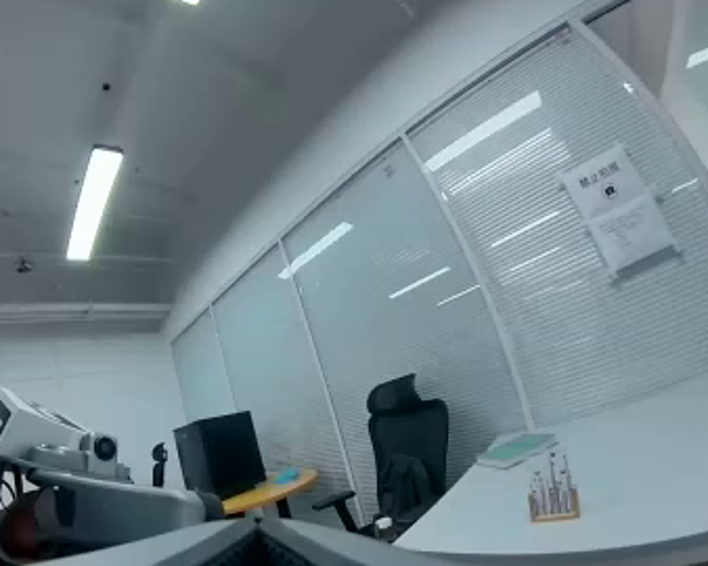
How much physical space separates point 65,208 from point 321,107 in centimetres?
265.7

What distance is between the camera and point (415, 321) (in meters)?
1.759

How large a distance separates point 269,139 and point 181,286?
1969 millimetres

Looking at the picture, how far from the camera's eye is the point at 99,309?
9.092 feet

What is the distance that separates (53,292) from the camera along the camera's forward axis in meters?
2.721

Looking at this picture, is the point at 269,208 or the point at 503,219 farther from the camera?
the point at 269,208

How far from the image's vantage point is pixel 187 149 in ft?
9.030

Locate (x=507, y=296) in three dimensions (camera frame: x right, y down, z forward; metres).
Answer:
(0.720, 0.041, 1.504)

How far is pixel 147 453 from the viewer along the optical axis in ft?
8.675

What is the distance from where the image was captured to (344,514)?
1335 millimetres

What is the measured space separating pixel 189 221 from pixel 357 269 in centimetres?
240.0

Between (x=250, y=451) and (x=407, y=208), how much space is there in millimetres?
1721

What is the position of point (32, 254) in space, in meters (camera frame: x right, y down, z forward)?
(-3.035, -0.499, 2.147)

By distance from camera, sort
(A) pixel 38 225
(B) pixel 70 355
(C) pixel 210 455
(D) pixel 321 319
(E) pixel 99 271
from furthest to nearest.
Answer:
(E) pixel 99 271 > (B) pixel 70 355 > (A) pixel 38 225 > (D) pixel 321 319 > (C) pixel 210 455

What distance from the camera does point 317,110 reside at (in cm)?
237.2

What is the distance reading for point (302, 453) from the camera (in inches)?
81.28

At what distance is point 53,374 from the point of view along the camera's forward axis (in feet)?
7.753

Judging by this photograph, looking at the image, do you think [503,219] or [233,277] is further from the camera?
[233,277]

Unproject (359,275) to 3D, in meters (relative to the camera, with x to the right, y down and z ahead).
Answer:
(0.033, -0.046, 2.010)

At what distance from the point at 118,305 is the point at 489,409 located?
367.2 centimetres

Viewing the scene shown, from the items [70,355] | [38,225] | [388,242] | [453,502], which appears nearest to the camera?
[453,502]

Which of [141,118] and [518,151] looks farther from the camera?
[141,118]

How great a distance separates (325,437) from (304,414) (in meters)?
0.240
